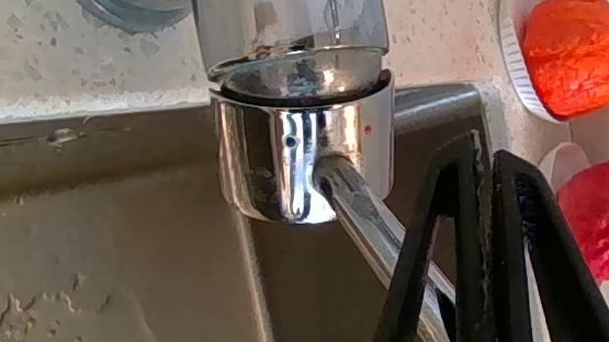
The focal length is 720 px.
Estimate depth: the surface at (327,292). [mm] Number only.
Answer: 520
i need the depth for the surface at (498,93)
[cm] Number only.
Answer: 43.1
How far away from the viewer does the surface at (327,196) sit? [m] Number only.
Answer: 0.204
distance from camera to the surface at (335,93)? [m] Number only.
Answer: 0.204
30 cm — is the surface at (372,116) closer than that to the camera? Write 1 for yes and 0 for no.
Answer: 1
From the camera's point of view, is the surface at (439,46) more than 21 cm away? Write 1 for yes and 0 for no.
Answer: 1
